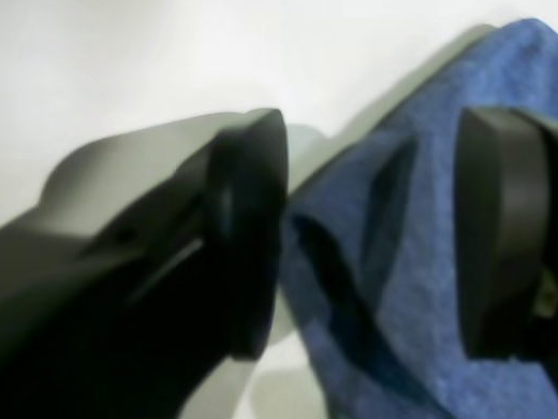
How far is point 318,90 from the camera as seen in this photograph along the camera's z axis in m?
0.134

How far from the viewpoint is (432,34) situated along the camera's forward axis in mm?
156

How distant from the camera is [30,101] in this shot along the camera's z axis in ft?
0.339

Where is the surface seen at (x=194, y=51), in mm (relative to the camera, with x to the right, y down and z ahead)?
(-16, -31, 117)

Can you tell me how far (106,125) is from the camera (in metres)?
0.110

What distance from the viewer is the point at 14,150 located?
4.04 inches

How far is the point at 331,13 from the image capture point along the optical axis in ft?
0.442

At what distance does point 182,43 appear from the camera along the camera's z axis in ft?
0.379

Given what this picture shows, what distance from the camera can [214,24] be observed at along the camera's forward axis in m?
0.119

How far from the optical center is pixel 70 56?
0.105 metres
